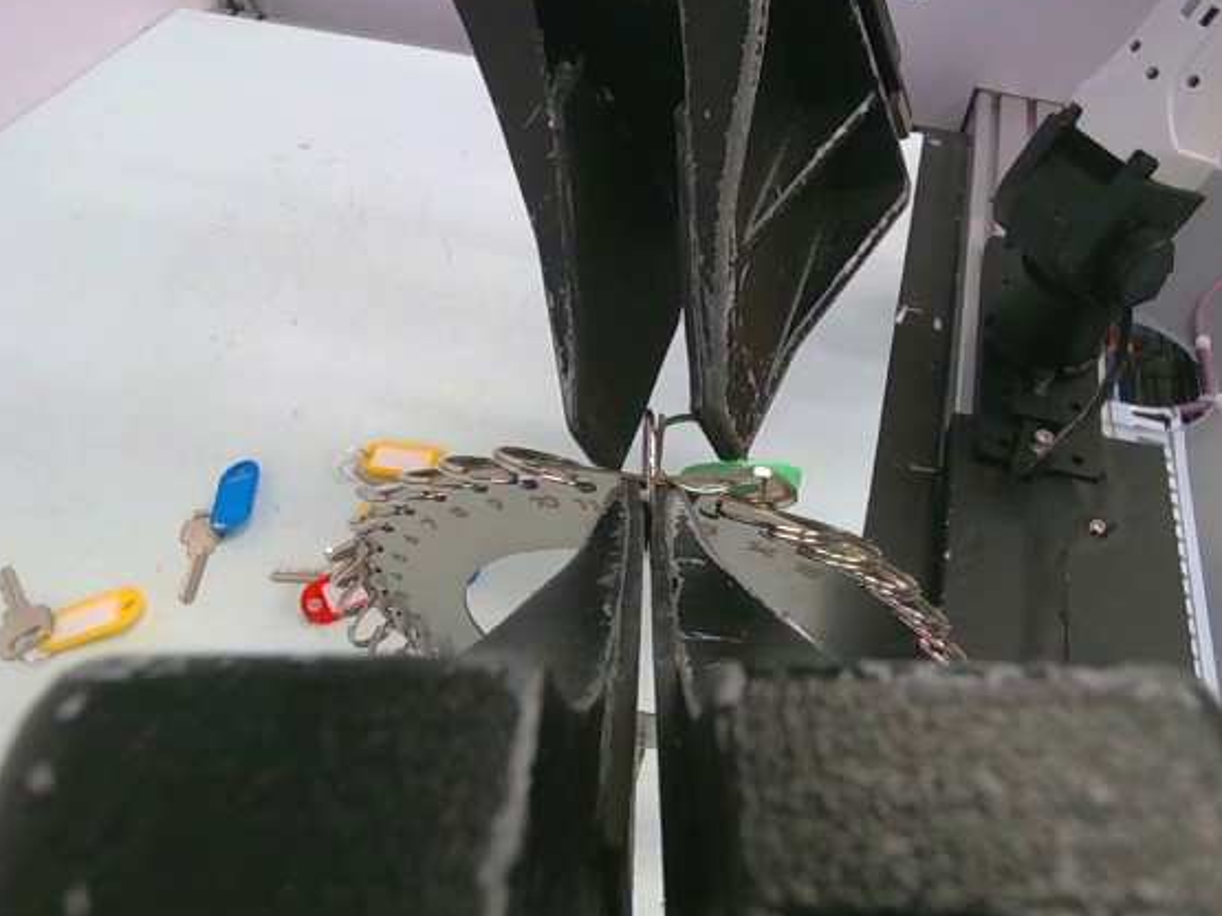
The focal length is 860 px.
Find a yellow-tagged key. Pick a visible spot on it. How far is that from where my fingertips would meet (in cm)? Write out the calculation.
Where the fingertips would meet: pixel (646, 505), depth ≈ 14.9 cm
Yellow-tagged key: pixel (113, 611), depth ≈ 40.0 cm
Ahead = object depth - fingertip depth = 40.0 - 14.9 = 25.1 cm
Right of the fingertips ≈ -25.3 cm
Down from the fingertips ≈ 8.0 cm
Total distance = √(ahead² + right² + down²) = √(25.1² + (-25.3)² + 8.0²) = 36.5 cm
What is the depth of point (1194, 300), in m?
0.578
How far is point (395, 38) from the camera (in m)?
0.861
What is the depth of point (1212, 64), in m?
0.379
